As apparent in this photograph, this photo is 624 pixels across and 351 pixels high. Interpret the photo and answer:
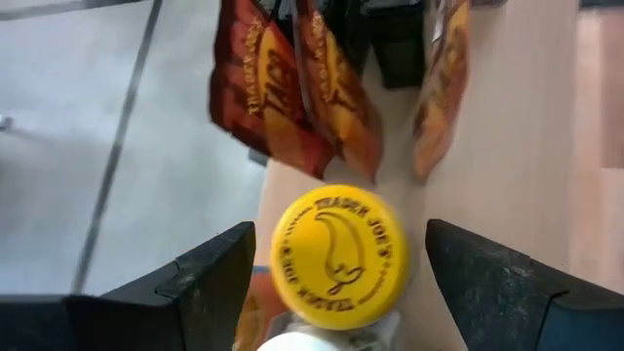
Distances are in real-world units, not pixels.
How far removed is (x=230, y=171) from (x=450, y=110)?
1314 mm

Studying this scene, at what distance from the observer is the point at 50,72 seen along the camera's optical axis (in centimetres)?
204.5

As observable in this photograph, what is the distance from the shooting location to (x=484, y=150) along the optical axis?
197mm

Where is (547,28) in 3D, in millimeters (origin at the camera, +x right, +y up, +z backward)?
(149, 96, -200)

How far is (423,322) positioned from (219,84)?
6.77 inches

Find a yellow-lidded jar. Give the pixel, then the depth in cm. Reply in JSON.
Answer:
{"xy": [339, 255], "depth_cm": 10.7}

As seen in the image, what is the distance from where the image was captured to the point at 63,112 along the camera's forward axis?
6.235 ft

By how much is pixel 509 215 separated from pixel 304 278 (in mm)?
141

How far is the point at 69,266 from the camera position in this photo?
62.30 inches

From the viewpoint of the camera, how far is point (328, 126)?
0.440 ft

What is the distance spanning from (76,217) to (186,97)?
2.866 feet

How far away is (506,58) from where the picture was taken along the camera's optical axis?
0.204 metres

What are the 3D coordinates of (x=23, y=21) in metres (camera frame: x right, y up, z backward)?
(-2.114, 1.139, -2.285)

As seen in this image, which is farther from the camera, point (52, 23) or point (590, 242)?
point (52, 23)

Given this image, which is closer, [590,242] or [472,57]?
[472,57]

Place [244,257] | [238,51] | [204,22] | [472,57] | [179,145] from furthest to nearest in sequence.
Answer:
[204,22] > [179,145] > [472,57] > [238,51] > [244,257]

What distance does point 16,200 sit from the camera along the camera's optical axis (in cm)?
185.4

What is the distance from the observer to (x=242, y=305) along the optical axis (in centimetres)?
9.0
